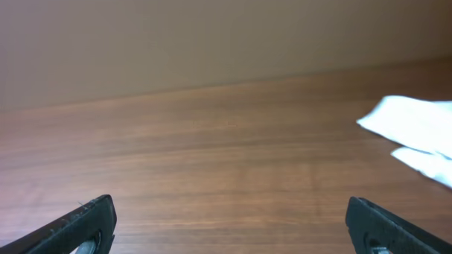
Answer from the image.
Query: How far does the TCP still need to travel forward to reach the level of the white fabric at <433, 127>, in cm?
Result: 26.6 centimetres
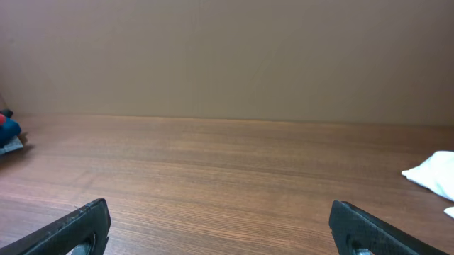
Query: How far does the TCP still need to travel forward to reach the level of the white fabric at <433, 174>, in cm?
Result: 22.2 centimetres
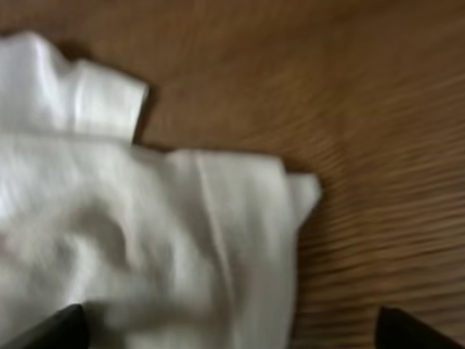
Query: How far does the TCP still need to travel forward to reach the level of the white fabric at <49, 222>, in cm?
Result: 3.0 centimetres
